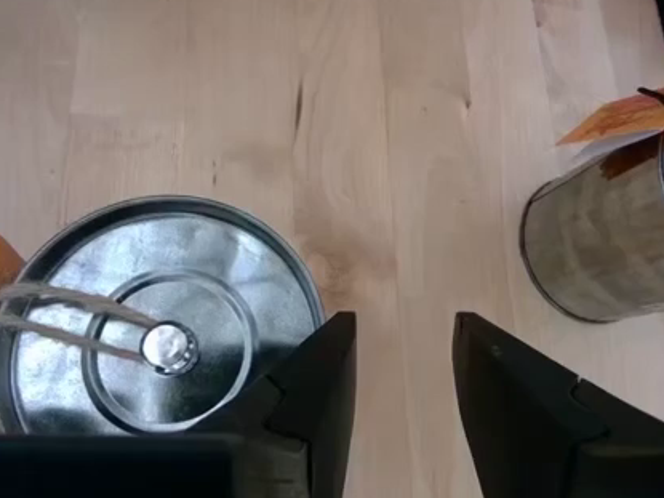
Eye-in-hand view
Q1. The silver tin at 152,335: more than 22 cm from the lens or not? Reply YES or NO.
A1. NO

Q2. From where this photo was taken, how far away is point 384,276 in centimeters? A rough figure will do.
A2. 23

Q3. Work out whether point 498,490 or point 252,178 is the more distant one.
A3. point 252,178

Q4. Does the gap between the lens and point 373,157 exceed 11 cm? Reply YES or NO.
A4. YES

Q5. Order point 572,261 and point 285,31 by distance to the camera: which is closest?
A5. point 572,261

